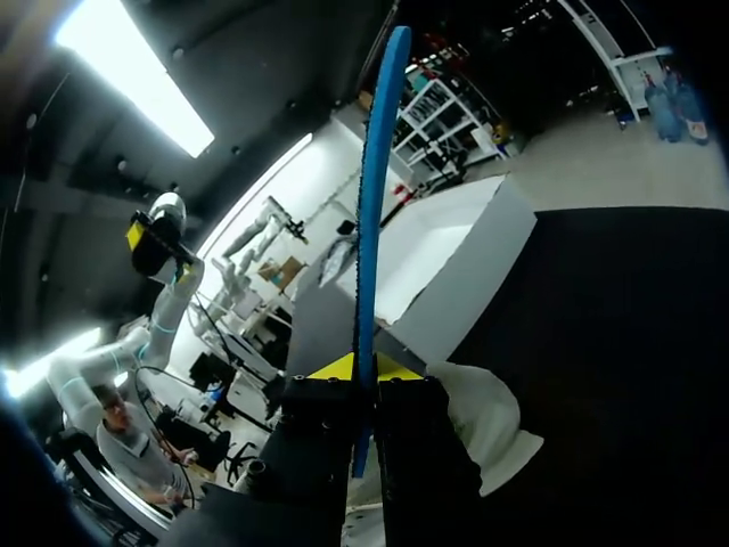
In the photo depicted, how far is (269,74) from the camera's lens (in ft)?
8.521

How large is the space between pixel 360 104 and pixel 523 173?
4.018 meters

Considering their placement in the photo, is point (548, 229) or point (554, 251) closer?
point (554, 251)

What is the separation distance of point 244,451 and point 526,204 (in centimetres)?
333.7

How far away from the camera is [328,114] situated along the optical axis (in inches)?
173.69

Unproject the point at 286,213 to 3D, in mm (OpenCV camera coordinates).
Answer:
(-539, -370, 1526)

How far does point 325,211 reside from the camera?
418.6 centimetres

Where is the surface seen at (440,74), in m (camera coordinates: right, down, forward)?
(0.928, -2.466, 2.224)

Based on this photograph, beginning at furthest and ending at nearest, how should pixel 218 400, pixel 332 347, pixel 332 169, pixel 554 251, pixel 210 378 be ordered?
pixel 332 169, pixel 210 378, pixel 218 400, pixel 332 347, pixel 554 251

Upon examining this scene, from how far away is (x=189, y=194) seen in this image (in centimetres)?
345.8

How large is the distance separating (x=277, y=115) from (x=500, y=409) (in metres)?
5.338

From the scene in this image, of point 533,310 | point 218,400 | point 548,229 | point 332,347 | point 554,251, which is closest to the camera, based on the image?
point 533,310

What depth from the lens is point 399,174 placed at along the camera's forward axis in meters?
4.794

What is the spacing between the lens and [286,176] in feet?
14.542

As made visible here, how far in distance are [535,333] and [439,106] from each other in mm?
3533

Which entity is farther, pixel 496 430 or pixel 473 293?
pixel 473 293

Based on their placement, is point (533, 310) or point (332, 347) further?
point (332, 347)

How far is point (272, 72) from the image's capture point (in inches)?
102.23

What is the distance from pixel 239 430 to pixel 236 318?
86.38 inches

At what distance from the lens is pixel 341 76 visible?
11.635 feet

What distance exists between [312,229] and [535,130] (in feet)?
13.381

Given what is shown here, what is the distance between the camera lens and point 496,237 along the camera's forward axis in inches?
11.53

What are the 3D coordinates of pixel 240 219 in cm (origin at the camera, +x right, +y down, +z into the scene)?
(-256.5, -100.8, 437.1)
